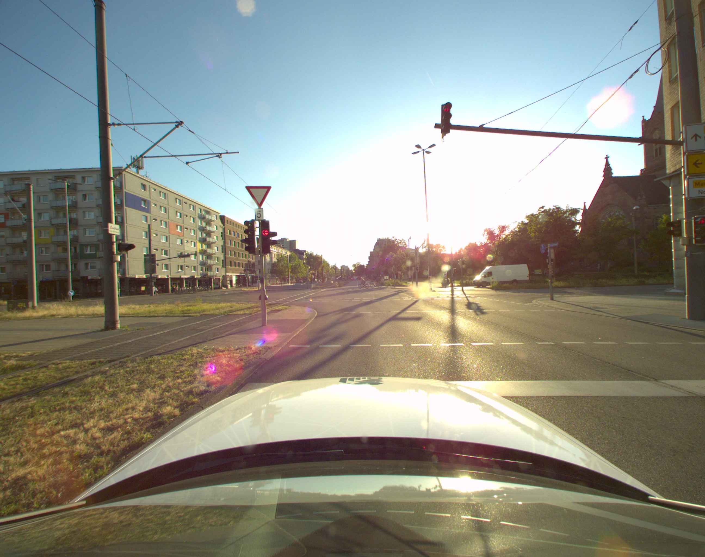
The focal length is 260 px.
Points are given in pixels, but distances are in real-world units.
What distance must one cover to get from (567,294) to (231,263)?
79.2 meters

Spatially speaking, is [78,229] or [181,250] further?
[181,250]

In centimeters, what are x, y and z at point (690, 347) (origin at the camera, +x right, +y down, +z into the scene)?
(697, 145, 552)

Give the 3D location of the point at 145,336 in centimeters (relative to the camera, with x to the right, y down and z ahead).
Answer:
(-647, 180, 804)

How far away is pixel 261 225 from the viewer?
8.55m

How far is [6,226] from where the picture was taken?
43478 millimetres

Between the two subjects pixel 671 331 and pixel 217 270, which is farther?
pixel 217 270

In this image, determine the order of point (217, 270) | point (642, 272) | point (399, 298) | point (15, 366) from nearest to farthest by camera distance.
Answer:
point (15, 366) < point (399, 298) < point (642, 272) < point (217, 270)

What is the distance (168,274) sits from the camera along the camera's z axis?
173 feet

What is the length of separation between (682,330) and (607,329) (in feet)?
5.87

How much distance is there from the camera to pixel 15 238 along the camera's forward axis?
43803 millimetres

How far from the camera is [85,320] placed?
1114 cm

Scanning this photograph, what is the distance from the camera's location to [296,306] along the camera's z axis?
15.0 meters

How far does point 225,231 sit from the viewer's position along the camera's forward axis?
7526 cm

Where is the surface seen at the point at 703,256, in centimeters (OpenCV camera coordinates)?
(6179, -353, 4712)

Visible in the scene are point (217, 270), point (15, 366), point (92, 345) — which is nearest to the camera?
point (15, 366)

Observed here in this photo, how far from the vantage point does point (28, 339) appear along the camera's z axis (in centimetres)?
756

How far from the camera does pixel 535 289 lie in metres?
24.6

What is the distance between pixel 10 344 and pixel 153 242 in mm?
51912

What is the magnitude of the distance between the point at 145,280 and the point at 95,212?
12753 millimetres

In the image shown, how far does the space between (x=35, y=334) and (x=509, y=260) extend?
80.1 meters

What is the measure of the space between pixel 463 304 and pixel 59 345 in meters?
15.4
